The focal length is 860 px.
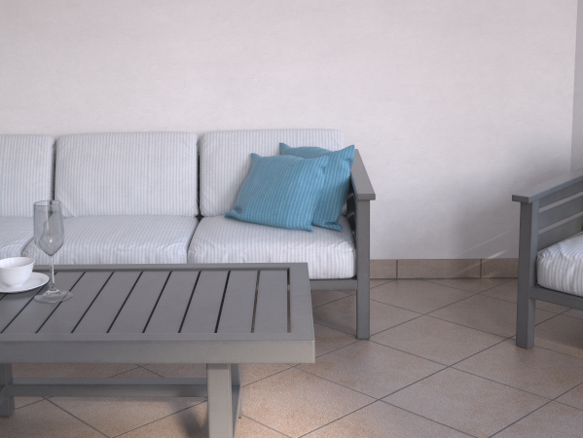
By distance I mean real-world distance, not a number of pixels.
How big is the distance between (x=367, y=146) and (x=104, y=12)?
140 cm

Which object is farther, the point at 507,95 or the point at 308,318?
the point at 507,95

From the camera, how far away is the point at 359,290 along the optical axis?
3.44 meters

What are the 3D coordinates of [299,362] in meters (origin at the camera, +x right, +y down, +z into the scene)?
(0.02, 0.36, 2.17)

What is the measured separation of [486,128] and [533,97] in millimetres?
256

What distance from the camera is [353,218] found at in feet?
13.1

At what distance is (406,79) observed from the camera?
4.06 m

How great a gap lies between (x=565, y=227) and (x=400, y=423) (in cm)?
123

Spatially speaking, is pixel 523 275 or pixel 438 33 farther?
pixel 438 33

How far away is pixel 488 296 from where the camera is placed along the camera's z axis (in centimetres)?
401

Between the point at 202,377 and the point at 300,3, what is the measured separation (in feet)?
5.97

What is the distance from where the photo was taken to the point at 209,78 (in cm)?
405

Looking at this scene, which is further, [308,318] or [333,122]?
[333,122]

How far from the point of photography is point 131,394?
2.79 m

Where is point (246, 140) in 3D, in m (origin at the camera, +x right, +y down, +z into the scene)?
(-0.20, -0.36, 3.90)

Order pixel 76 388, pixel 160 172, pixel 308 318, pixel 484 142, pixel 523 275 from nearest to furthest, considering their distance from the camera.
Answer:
pixel 308 318, pixel 76 388, pixel 523 275, pixel 160 172, pixel 484 142

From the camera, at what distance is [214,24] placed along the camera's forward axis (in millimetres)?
3991

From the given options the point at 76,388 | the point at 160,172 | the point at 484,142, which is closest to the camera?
the point at 76,388

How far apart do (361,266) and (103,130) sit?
149 centimetres

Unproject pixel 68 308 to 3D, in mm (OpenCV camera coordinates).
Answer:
(-632, 253, 2424)

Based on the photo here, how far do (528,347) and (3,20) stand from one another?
2.74m

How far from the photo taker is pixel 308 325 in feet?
7.41

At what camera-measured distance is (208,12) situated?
3979 mm
